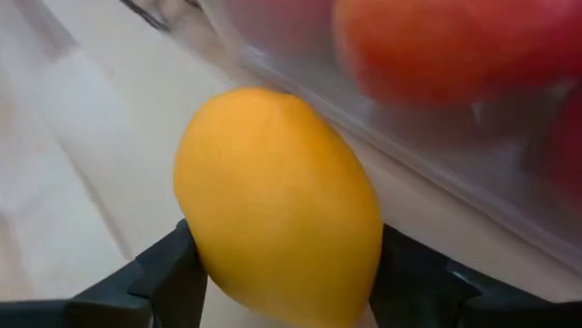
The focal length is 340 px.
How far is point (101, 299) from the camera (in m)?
0.06
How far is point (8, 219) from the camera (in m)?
0.17
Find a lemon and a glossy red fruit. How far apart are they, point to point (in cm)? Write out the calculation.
Lemon: at (275, 195), depth: about 7.5 cm
Glossy red fruit: at (442, 43), depth: about 7.9 cm
Gap across the image: about 5.4 cm
Depth gap = 7.9 - 7.5 = 0.4 cm
Total distance = sqrt(gap across the image^2 + depth gap^2) = sqrt(5.4^2 + 0.4^2) = 5.4 cm
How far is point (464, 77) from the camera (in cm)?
8.4
